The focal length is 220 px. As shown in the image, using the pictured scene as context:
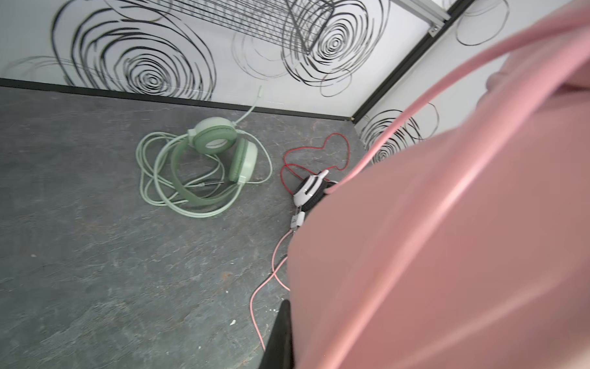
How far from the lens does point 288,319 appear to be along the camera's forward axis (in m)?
0.078

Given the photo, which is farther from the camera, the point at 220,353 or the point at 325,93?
the point at 325,93

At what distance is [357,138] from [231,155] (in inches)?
21.26

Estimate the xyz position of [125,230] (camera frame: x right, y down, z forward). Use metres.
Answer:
(-0.318, 0.080, 0.416)

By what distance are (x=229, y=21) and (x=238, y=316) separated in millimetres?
603

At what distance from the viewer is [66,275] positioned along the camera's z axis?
0.354 metres

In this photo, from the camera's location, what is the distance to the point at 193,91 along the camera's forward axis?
621mm

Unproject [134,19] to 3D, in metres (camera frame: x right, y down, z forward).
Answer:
(-0.325, -0.314, 0.448)

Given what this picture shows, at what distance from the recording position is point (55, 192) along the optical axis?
39.2 cm

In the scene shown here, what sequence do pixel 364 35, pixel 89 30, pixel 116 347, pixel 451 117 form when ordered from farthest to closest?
pixel 451 117 → pixel 364 35 → pixel 89 30 → pixel 116 347

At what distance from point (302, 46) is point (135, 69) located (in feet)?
1.394

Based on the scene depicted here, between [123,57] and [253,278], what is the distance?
548mm

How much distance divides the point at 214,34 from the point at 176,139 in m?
0.252

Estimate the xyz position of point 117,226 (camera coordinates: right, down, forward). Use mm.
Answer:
(-331, 74, 412)

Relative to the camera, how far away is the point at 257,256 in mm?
506

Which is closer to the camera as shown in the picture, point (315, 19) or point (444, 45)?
point (315, 19)

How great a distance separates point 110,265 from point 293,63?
62.8 centimetres

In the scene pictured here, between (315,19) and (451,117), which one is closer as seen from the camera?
(315,19)

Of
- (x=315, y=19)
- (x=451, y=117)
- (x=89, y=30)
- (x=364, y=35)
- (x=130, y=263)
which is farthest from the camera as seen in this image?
(x=451, y=117)

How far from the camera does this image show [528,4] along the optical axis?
0.535 metres

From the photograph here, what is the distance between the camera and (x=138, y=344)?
358 mm

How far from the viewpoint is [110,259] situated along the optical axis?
0.387 meters

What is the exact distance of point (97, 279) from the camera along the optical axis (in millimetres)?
369
